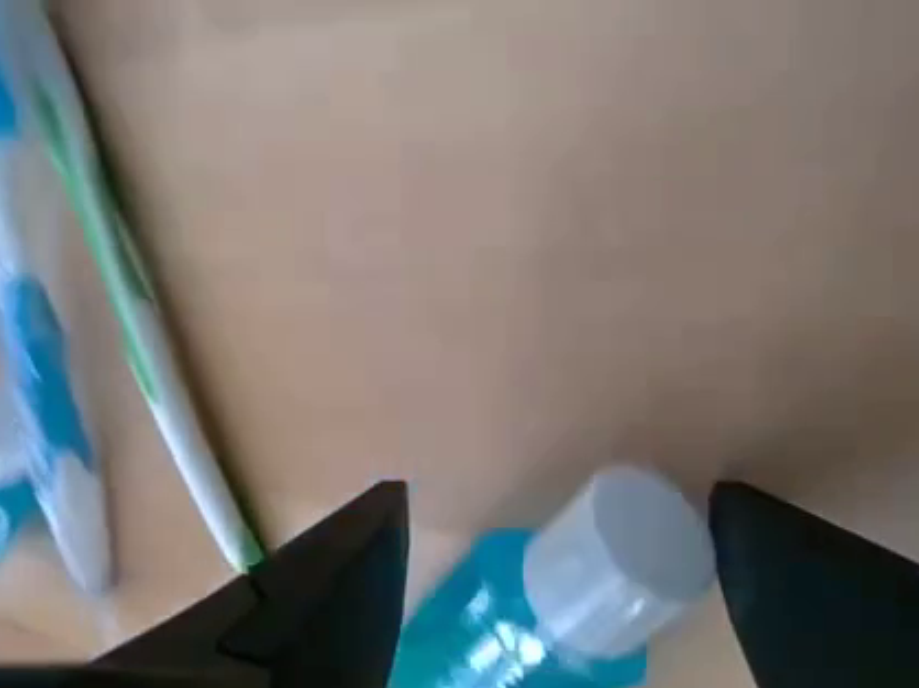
horizontal and vertical fingertip correction for the blue bottle located at (522,645) (metres): left: 0.01, down: 0.02
